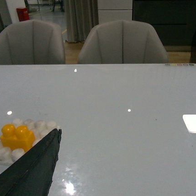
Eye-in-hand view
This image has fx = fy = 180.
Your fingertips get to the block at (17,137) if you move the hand 213 millimeters to the left, 212 millimeters down and 208 millimeters forward.
